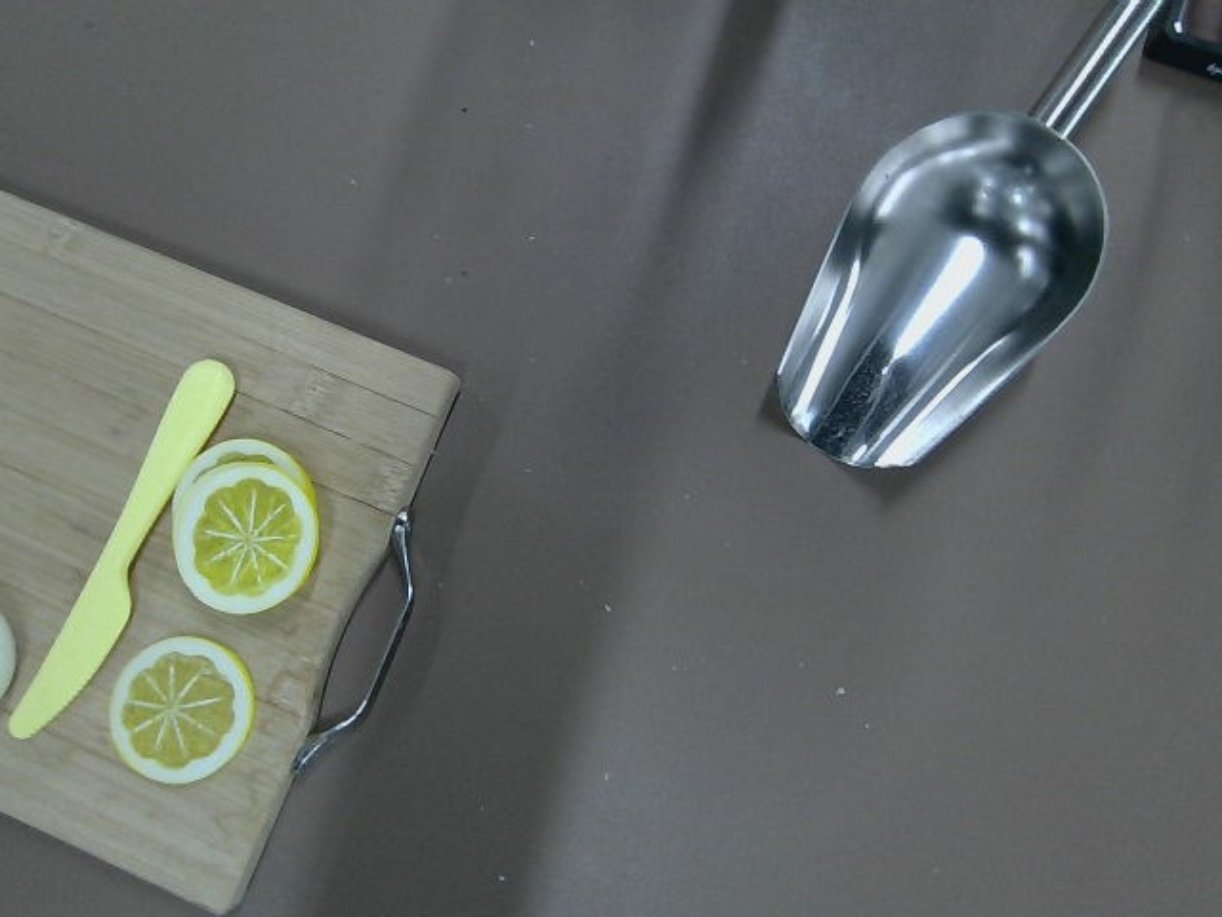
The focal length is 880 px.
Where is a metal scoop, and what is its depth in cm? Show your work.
Location: (948, 289)
Opposite edges: (898, 146), (1075, 312)
Span in the image = sqrt((1075 - 898)**2 + (312 - 146)**2) = 243 px
True span ~ 9.5 cm
Depth = focal length * true span / span in the image = 880 * 9.5 / 243 = 34.4 cm
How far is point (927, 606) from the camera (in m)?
0.371
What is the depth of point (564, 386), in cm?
38.6
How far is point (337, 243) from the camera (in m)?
0.397
